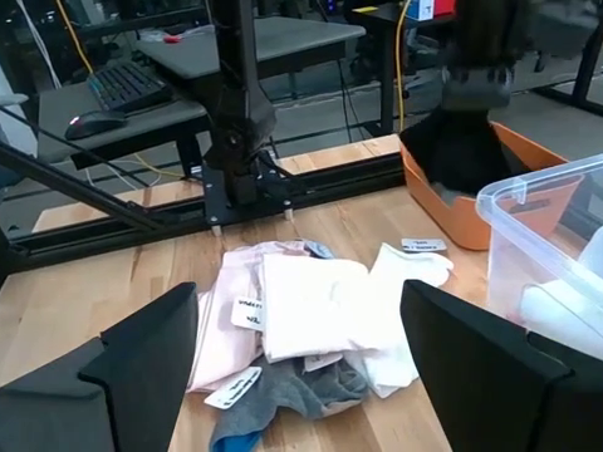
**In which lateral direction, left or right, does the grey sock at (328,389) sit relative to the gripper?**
I'd say right.

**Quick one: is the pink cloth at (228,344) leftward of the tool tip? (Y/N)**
Y

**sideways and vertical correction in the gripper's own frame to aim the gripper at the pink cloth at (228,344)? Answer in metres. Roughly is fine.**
The in-plane displacement from the gripper axis to the pink cloth at (228,344) amounts to 0.05 m left and 0.19 m down.

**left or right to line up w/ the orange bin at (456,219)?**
right

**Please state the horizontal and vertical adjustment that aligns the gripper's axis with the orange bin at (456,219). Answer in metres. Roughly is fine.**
Aligning the claw with the orange bin at (456,219) in the end effector's frame takes 0.20 m right and 0.10 m down.

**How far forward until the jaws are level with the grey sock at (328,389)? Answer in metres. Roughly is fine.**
0.18 m.

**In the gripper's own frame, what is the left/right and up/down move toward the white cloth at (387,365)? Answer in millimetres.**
It's 94 mm right and 187 mm down in the gripper's frame.

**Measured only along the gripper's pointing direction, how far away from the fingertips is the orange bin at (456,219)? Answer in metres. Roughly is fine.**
0.35 m forward.

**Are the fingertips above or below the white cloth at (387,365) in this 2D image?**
The fingertips appear above the white cloth at (387,365) in the 2D image.

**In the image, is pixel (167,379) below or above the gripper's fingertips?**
Pixel (167,379) appears below the gripper's fingertips in the image.

